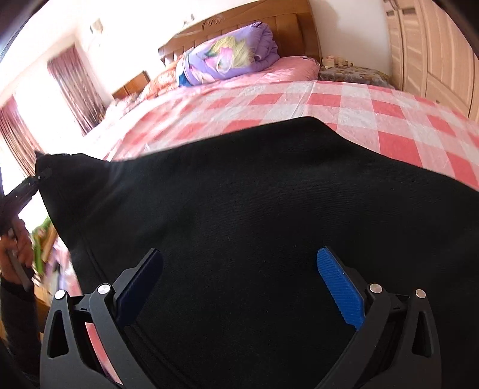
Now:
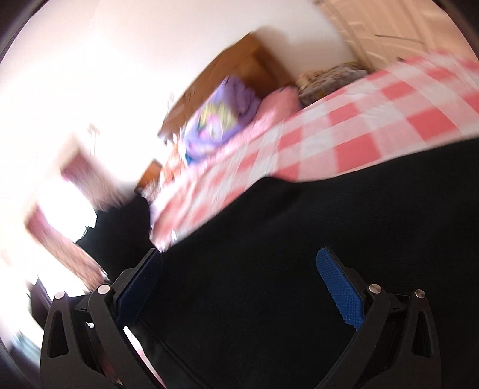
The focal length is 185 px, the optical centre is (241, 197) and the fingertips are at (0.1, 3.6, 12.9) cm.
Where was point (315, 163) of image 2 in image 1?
[356, 135]
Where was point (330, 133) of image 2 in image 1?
[373, 118]
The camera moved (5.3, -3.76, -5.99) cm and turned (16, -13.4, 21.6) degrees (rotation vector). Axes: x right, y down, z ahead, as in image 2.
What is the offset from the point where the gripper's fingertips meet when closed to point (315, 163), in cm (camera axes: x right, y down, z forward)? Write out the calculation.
Match in image 1: (356, 135)
Lens distortion: too large to triangulate
Depth by eye ≈ 23.5 cm
Right of the camera ≈ 10.2 cm
Down from the camera ≈ -4.7 cm
From the fingertips = (right, down, depth) - fingertips = (10.2, -4.7, 23.5) - (0.1, 3.6, 12.9) = (10.1, -8.3, 10.6) cm
Between the fingers? no
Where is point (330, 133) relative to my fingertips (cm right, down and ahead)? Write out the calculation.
Match in image 1: (373, 118)
Lens distortion: too large to triangulate
Depth by eye ≈ 25.0 cm
Right of the camera ≈ 14.0 cm
Down from the camera ≈ -10.0 cm
From the fingertips = (right, down, depth) - fingertips = (14.0, -10.0, 25.0) - (0.1, 3.6, 12.9) = (13.9, -13.6, 12.1) cm
Between the fingers? no
